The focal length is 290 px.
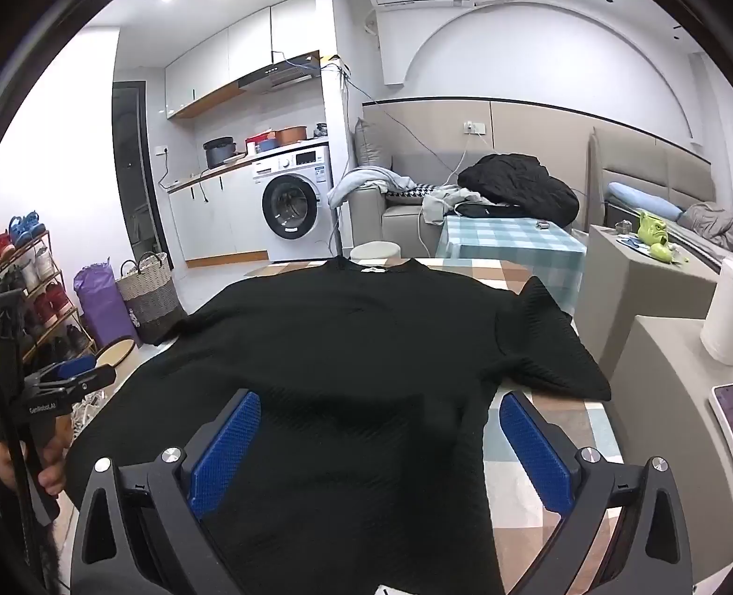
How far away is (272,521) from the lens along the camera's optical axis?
0.165m

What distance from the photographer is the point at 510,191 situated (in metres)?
1.643

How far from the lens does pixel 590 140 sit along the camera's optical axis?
1.870 meters

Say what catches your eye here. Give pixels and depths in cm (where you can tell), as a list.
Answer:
- checked cloth [582, 421]: 21.3 cm
- phone [731, 408]
- washing machine [292, 211]: 219.2 cm
- paper roll [726, 314]

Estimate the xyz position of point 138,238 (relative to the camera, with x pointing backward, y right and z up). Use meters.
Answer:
(-2.619, -2.738, 0.754)

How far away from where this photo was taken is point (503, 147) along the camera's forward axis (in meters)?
2.237

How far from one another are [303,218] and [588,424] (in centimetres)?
217.6

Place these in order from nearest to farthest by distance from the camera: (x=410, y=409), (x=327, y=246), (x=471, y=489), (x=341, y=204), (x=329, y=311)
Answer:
1. (x=471, y=489)
2. (x=410, y=409)
3. (x=329, y=311)
4. (x=341, y=204)
5. (x=327, y=246)

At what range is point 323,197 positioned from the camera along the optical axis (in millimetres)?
2065

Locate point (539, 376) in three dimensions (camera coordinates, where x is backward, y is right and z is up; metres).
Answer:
(-0.272, 0.192, -0.086)

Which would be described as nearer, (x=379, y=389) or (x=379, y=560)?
(x=379, y=560)

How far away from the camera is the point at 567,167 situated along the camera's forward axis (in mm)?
2107

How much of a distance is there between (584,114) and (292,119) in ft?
9.561

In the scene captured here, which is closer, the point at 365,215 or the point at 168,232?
the point at 365,215

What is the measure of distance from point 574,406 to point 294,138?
2.479 meters

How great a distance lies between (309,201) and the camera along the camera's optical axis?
2036mm

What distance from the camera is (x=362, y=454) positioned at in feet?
0.737

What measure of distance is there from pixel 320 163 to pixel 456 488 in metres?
2.158
